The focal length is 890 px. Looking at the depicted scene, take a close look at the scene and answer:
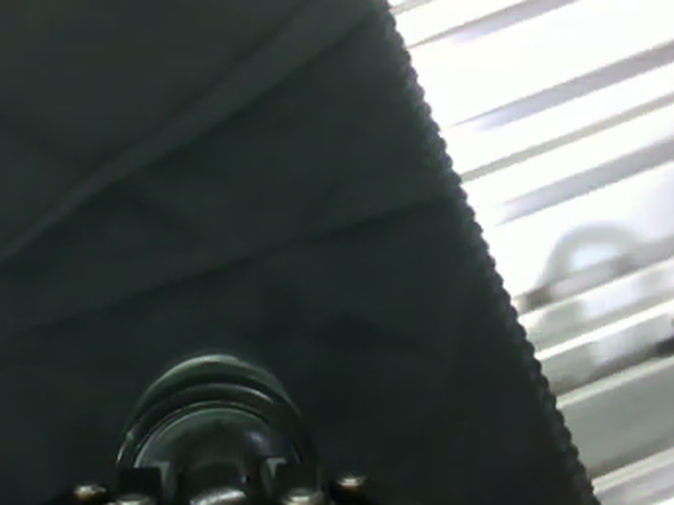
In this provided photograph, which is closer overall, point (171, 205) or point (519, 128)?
point (171, 205)

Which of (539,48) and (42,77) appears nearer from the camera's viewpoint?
(42,77)

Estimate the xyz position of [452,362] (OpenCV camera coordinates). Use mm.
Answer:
(49, 47, 392)

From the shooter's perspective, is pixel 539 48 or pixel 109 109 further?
pixel 539 48

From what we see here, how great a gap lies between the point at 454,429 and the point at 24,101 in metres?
0.232

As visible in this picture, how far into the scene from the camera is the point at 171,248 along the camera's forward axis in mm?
374

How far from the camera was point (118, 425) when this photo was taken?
0.370m

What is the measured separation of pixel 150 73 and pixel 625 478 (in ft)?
0.887

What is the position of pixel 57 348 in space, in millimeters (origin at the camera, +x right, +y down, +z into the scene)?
(-118, 41, 367)

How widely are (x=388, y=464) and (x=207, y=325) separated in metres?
0.098

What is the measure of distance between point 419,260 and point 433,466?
8.8 centimetres

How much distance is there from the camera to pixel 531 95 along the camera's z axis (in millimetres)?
401

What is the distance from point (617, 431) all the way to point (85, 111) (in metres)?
0.269

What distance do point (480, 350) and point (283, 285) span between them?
8.9cm

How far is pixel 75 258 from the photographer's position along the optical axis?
0.368 m

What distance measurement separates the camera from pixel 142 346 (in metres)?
0.372

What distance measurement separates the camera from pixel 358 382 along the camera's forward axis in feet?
1.266

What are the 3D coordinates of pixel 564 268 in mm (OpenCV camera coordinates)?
(99, 7, 403)

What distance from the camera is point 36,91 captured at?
14.42 inches

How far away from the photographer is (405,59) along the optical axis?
0.390 meters

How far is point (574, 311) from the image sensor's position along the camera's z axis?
0.403 metres
